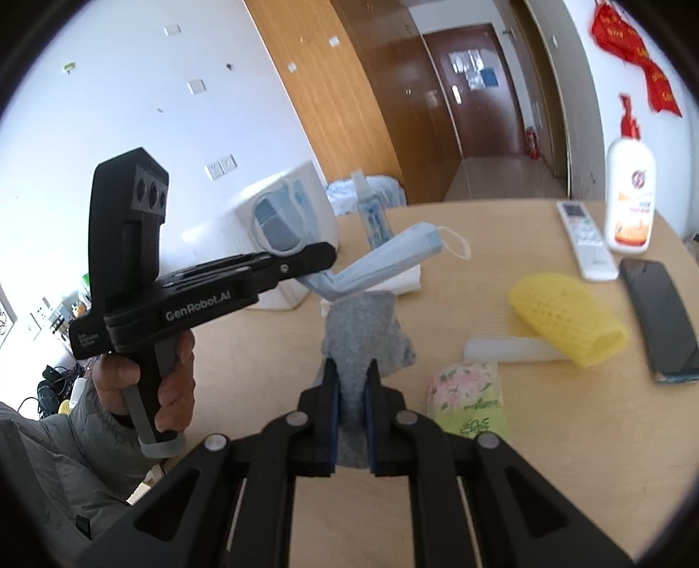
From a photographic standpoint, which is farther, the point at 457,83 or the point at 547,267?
the point at 457,83

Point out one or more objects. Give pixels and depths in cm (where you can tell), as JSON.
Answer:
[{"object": "white comb", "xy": [506, 349], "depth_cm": 18.6}, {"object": "remote", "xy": [584, 240]}, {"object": "floral tissue pack", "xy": [467, 397], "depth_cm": 16.4}, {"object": "wooden table", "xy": [561, 451]}, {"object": "black phone", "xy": [664, 320]}, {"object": "yellow foam net sleeve", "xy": [568, 320]}]

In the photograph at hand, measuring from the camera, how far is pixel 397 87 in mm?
1506

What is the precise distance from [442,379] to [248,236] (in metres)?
0.24

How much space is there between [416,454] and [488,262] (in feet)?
0.93

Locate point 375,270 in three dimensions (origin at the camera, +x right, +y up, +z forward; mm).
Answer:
(16, 17, 168)

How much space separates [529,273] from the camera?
0.819 feet

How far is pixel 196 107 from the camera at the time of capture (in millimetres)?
945

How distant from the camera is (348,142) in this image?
1.54 metres

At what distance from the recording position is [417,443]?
2.56 inches

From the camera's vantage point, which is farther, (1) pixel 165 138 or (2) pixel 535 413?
(1) pixel 165 138

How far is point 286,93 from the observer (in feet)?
4.61

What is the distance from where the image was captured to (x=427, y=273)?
31.9cm

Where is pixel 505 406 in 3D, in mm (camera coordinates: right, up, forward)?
(113, -79, 159)

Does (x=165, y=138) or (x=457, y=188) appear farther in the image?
(x=457, y=188)

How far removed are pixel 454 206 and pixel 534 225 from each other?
16.4 cm

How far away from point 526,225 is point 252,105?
5.308 ft

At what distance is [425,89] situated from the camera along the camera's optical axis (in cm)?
207.8
